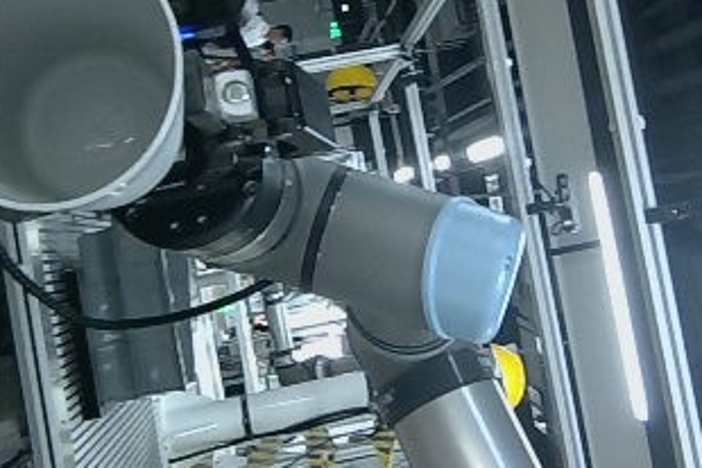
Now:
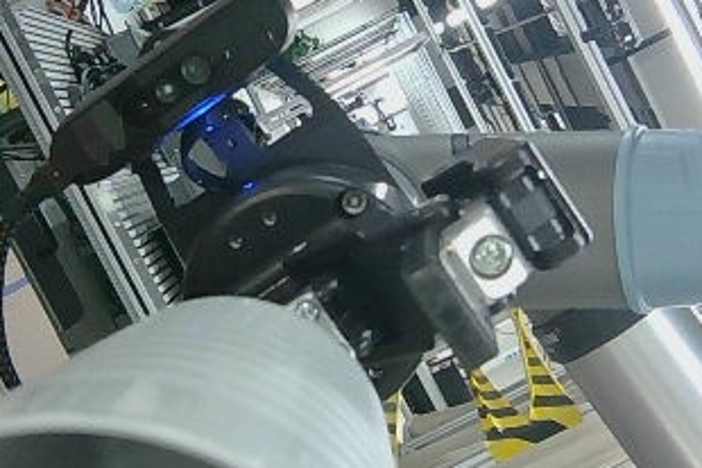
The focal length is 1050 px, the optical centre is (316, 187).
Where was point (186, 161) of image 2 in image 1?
moved
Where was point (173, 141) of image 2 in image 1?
moved
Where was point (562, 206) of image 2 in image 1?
moved
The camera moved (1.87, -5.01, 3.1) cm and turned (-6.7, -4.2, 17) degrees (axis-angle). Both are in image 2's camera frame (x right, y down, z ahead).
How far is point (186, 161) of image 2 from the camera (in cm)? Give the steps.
Match in image 1: it moved, so can't triangulate
Estimated depth ≈ 32.5 cm
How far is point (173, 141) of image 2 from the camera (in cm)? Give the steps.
Match in image 1: it moved, so can't triangulate
Estimated depth ≈ 34.4 cm
